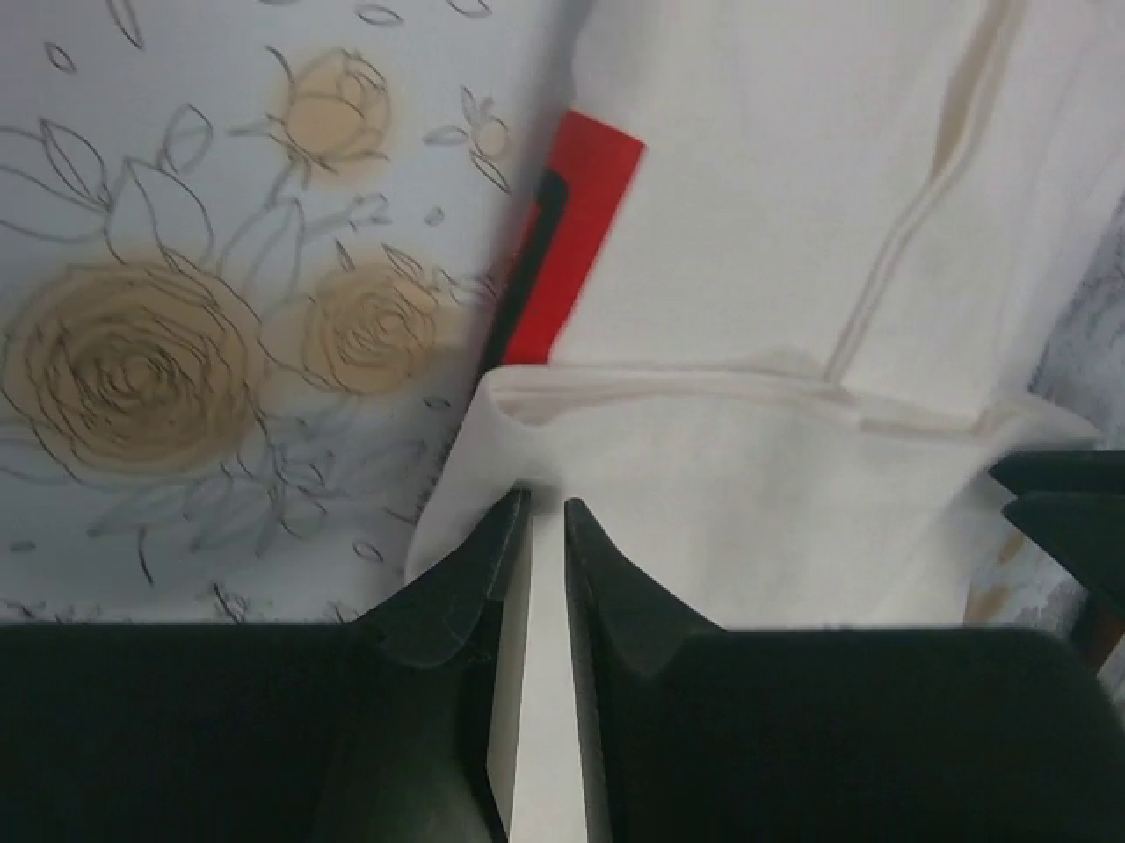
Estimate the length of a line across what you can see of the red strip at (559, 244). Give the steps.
Actual size ~ 4.8 cm
Edge pixels: (512, 364), (607, 126)
Size in the image = sqrt((607 - 512)**2 + (364 - 126)**2) = 256 px
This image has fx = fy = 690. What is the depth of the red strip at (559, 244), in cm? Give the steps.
Distance from the camera = focal length * actual size / size in the image = 690 * 4.8 / 256 = 12.9 cm
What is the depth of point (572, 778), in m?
0.207
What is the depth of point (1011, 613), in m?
0.384
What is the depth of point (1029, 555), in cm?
36.1
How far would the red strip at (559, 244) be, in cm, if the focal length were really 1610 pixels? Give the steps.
Distance from the camera = focal length * actual size / size in the image = 1610 * 4.8 / 256 = 30.2 cm
